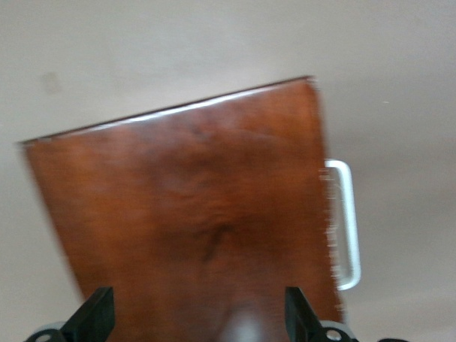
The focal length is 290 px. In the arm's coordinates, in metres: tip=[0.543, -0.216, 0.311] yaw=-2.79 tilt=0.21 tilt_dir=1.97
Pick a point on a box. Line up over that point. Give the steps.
Box: at (194, 226)
Where the gripper would land: (205, 215)
Offset right in the image: about -0.010 m
Offset up in the image: about -0.011 m
Image right, in the arm's axes = (cos(yaw), sin(yaw)) = (cos(-2.79), sin(-2.79)) = (-0.939, -0.344)
Image up, in the arm's axes = (-sin(yaw), cos(yaw)) = (0.344, -0.939)
Move = offset right * image right + offset up * image up = -0.010 * (-0.939, -0.344) + (-0.011) * (0.344, -0.939) = (0.006, 0.014) m
Goal = tip + move = (0.543, -0.216) + (0.006, 0.014) = (0.549, -0.202) m
Length of the move = sqrt(0.006^2 + 0.014^2) = 0.015 m
Already lined up (within 0.02 m)? 0.015 < 0.02, so yes
